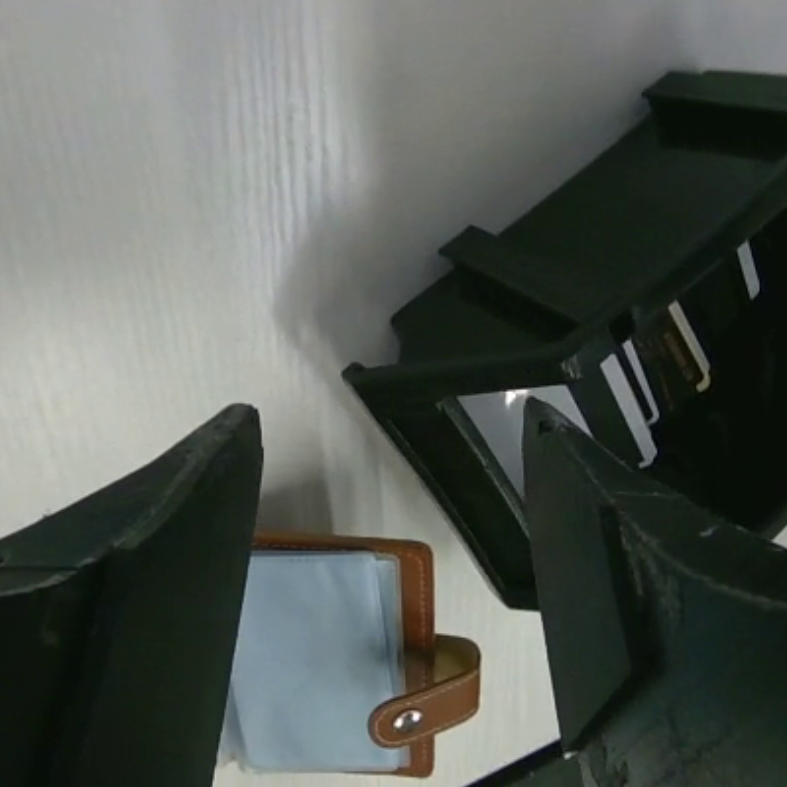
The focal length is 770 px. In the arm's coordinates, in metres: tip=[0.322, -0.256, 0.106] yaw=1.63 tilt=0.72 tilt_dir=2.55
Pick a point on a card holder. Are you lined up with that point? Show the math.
Card holder: pixel (402, 685)
Where the gripper would land, going straight down: (248, 305)
Error right in the picture ~ 0.031 m
Error up in the picture ~ -0.124 m
Picture right, in the arm's axes = (cos(yaw), sin(yaw)) = (cos(1.63), sin(1.63)) = (-0.059, 0.998)
Picture up, in the arm's axes = (-sin(yaw), cos(yaw)) = (-0.998, -0.059)
Move = error right * picture right + error up * picture up = 0.031 * (-0.059, 0.998) + (-0.124) * (-0.998, -0.059) = (0.122, 0.038) m
Target = tip + move = (0.322, -0.256) + (0.122, 0.038) = (0.444, -0.218) m
Length of the move = sqrt(0.122**2 + 0.038**2) = 0.128 m
Lined up (within 0.02 m)? 0.128 >= 0.02, so no
